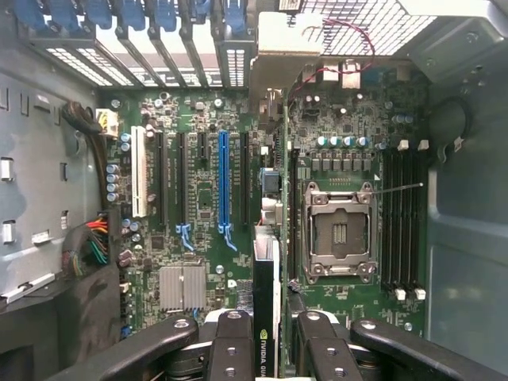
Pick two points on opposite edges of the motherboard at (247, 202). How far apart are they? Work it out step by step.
Physical size ≈ 31.5 cm
Opposite edges: (111, 202), (424, 202)
Size in the image = 424 − 111 = 313 px
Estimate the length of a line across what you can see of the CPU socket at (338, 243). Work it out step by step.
Physical size ≈ 8.5 cm
Opposite edges: (338, 191), (338, 275)
Size in the image = 275 − 191 = 84 px
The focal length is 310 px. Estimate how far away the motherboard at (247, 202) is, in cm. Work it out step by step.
Distance = focal length × physical size ÷ size in the image = 310 × 31.5 ÷ 313 = 31.2 cm
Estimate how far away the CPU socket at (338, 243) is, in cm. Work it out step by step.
Distance = focal length × physical size ÷ size in the image = 310 × 8.5 ÷ 84 = 31.4 cm
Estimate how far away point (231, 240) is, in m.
0.313
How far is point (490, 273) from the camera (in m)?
0.239
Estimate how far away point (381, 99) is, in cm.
31.2
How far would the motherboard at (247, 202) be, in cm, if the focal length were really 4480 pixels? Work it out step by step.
Distance = focal length × physical size ÷ size in the image = 4480 × 31.5 ÷ 313 = 450.9 cm
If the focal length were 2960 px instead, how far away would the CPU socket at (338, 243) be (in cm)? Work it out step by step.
Distance = focal length × physical size ÷ size in the image = 2960 × 8.5 ÷ 84 = 299.5 cm
